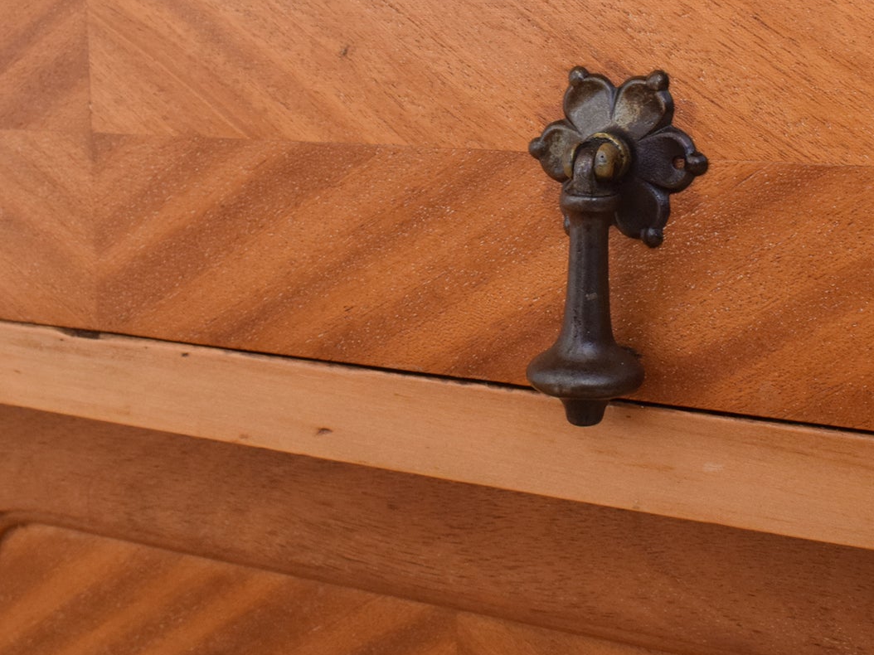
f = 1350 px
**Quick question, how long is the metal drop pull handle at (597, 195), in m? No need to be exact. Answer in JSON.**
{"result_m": 0.07}

